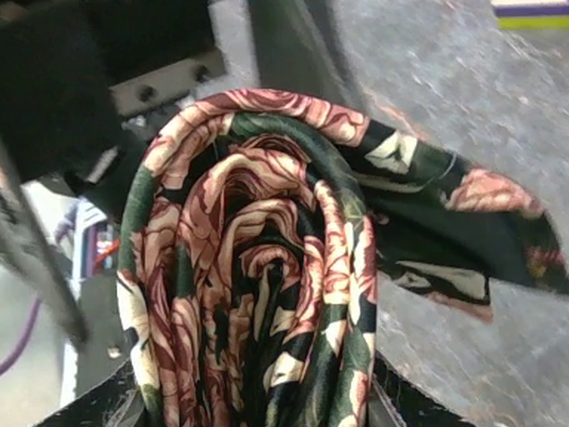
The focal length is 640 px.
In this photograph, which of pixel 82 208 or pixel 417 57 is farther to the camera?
pixel 82 208

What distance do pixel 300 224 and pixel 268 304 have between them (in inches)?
0.65

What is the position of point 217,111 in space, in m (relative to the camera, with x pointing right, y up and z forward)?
(-0.012, 0.017, 0.111)

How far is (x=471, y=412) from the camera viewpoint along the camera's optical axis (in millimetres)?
316

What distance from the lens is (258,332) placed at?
119 millimetres

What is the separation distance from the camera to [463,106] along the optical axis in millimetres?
431

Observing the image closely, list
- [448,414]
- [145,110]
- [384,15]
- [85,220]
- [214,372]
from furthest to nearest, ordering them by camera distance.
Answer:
[85,220] > [384,15] > [145,110] > [214,372] > [448,414]

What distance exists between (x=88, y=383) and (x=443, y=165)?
1.272ft

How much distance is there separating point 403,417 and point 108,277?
1.420ft

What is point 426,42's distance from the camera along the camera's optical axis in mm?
480

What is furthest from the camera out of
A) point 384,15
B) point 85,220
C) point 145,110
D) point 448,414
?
point 85,220

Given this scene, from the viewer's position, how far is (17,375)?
48.3 centimetres

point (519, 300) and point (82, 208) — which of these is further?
point (82, 208)

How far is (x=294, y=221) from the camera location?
119 mm

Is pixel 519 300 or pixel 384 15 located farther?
pixel 384 15

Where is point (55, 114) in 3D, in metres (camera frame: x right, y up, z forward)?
(-0.069, 0.029, 0.194)

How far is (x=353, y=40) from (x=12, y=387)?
0.379 meters

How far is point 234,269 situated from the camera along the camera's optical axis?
119 mm

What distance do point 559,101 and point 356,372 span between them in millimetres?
349

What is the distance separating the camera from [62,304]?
0.142 meters

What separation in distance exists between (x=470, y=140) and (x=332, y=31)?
0.865ft

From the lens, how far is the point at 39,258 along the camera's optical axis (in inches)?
5.58

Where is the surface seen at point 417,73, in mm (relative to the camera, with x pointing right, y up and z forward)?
(93, 98, 466)
